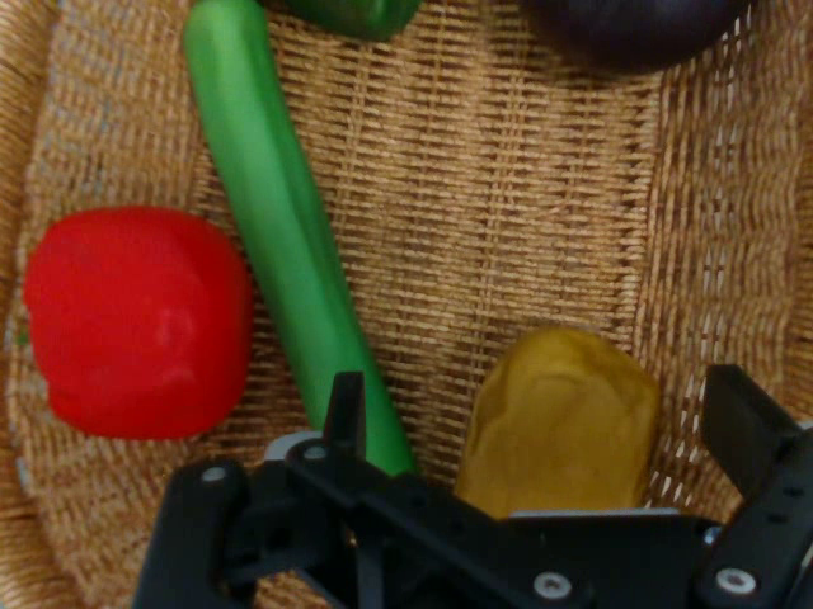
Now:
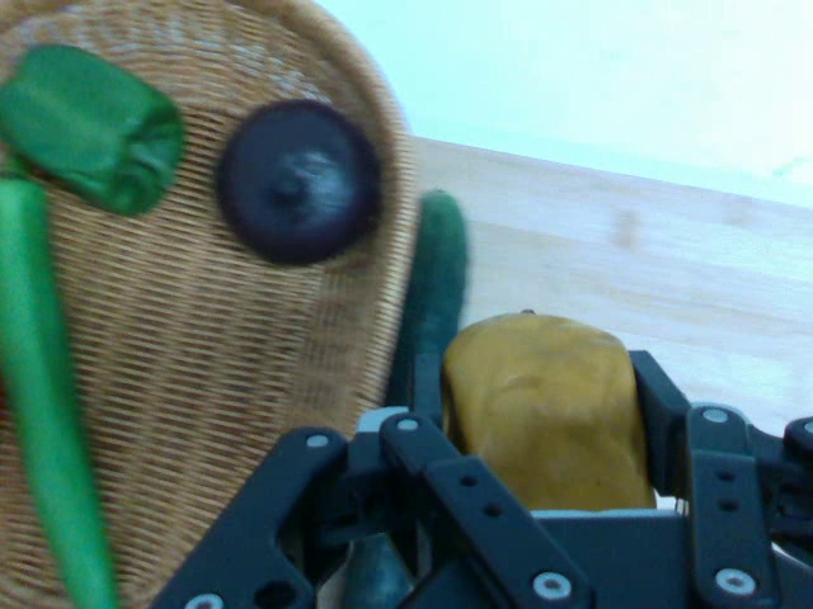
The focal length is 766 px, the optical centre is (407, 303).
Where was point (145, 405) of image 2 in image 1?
[435, 297]
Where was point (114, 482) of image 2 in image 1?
[414, 405]
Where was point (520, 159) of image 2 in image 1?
out of view
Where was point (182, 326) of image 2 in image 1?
[469, 186]
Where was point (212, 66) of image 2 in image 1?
out of view
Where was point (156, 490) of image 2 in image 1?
[468, 410]
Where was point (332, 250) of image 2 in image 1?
[711, 31]
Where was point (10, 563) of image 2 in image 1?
hidden
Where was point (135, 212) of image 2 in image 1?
[387, 30]
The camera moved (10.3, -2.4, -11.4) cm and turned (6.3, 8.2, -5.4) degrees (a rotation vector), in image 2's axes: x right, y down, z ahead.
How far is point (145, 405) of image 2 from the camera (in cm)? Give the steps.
Match in image 1: (435, 297)
Lens distortion: small
With the camera's turn undone = (435, 297) rotated by (-6.3, -8.2, 5.4) degrees = (321, 379)
Disparity in x = 321 - 145 = 176 px
Pixels from centre = 321 - 407 = -86 px
Depth = (focal length * move right - pixels from centre * move ahead) / disparity = (766 * 10.3 - (-86) * (-11.4)) / 176 = (7889.8 - 980.4) / 176 = 6909.4 / 176 = 39.3 cm
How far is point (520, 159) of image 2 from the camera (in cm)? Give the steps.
Match in image 1: out of view, so can't triangulate
Depth ~ 44.2 cm
